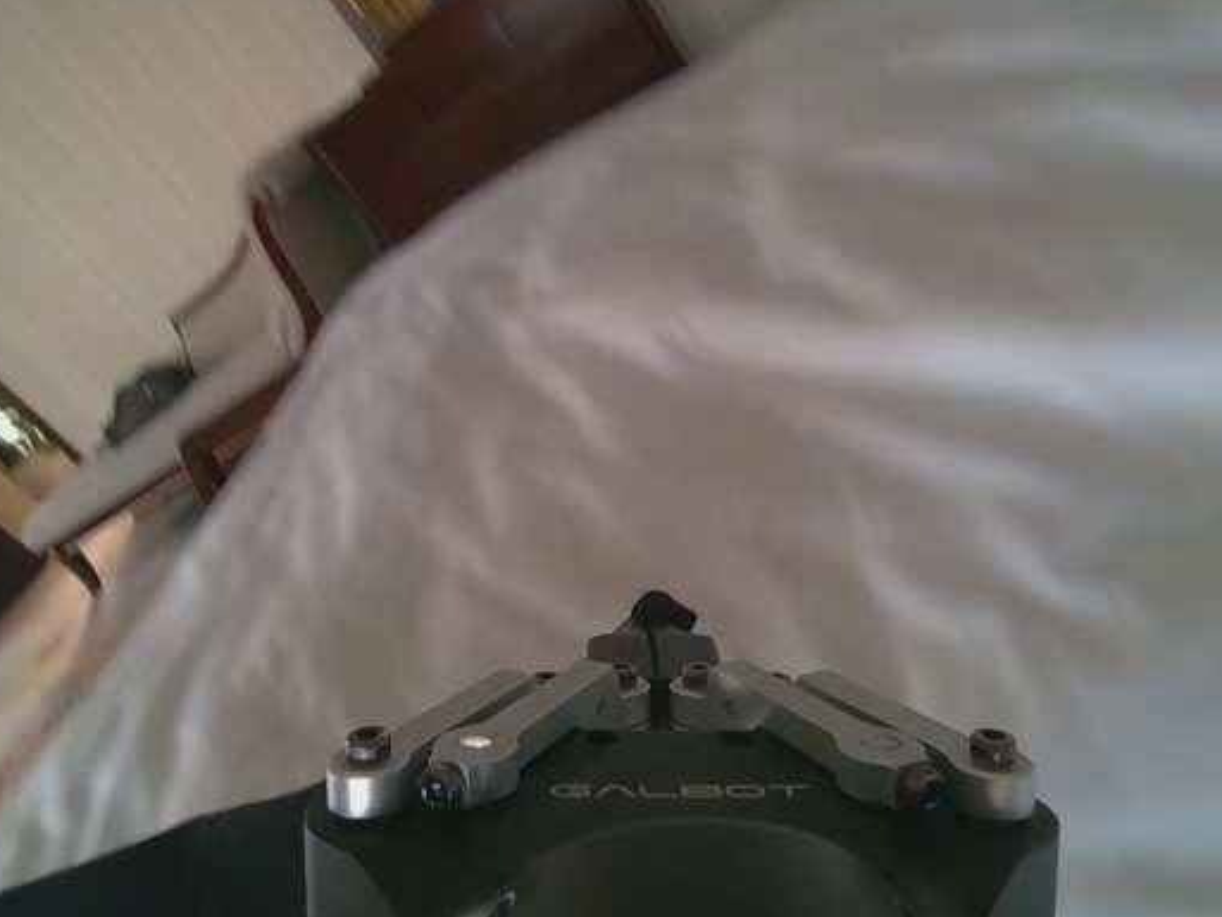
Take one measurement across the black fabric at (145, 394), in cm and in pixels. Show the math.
Actual span: about 42.8 cm
Edge pixels: (104, 429), (183, 364)
Span in pixels = sqrt((183 - 104)^2 + (429 - 364)^2) = 102 px
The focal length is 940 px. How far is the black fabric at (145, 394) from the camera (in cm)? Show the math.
Distance from the camera = focal length * actual span / span in pixels = 940 * 42.8 / 102 = 394.4 cm
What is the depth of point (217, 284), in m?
3.717
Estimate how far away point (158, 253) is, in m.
3.745
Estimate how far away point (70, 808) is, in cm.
67.1
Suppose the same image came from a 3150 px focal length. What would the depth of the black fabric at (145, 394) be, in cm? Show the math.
Distance from the camera = focal length * actual span / span in pixels = 3150 * 42.8 / 102 = 1321.8 cm
